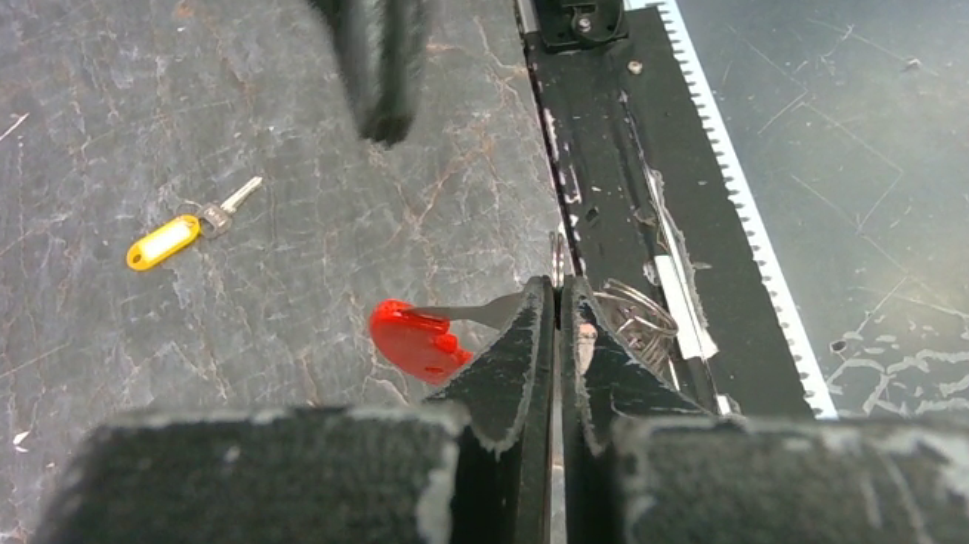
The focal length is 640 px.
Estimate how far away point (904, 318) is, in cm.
40.2
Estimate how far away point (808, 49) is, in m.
0.509
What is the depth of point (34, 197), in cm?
43.0
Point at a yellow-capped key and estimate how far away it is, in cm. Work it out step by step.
Pixel: (175, 235)
Edge pixels: (129, 263), (198, 220)
Size in the image = √((198 - 129)² + (263 - 220)²) = 81 px
Real size ≈ 5.1 cm
Depth = focal length · real size / size in the image = 640 · 5.1 / 81 = 40.3 cm
